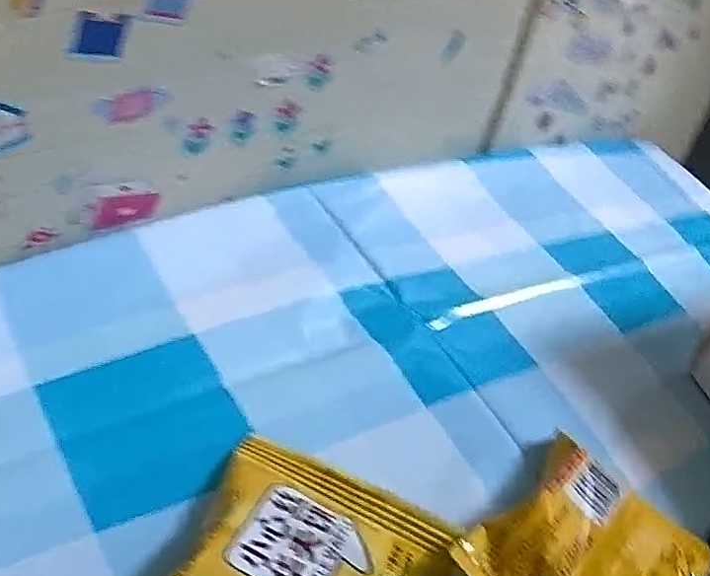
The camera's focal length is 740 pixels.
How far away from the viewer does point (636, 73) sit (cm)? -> 40.5 cm
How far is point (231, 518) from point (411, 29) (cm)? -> 20.2 cm
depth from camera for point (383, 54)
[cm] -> 28.3 cm
